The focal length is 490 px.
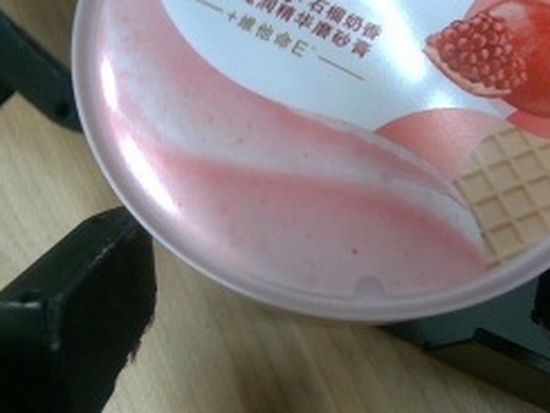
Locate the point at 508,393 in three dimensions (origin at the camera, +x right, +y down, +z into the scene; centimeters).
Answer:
(6.4, 5.2, 13.1)

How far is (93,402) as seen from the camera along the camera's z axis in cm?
7.1

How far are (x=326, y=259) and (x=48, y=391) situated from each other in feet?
0.136

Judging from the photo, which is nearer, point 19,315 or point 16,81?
point 19,315

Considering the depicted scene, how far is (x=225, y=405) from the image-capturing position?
0.429 ft

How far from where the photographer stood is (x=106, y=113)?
0.079 m

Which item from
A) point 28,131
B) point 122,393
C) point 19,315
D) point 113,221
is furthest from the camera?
point 28,131

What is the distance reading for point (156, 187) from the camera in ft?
0.252

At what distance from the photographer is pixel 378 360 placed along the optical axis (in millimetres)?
134

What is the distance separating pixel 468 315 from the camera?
13.6 cm

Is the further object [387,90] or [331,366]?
[331,366]

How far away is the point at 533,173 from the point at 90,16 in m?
0.076

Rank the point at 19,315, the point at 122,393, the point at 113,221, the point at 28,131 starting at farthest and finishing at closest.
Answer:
the point at 28,131
the point at 122,393
the point at 113,221
the point at 19,315

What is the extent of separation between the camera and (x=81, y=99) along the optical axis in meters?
0.079

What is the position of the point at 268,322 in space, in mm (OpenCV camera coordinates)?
(-2, 33, 138)

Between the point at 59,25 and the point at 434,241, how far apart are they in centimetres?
15.8

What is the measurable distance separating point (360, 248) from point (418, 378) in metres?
0.077

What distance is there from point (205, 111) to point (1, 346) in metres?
0.043

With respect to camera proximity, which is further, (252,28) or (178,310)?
(178,310)

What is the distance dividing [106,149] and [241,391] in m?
0.082

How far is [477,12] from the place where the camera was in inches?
3.14

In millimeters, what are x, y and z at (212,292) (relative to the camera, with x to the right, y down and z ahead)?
(-18, 25, 141)

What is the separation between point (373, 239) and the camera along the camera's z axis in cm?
7.4
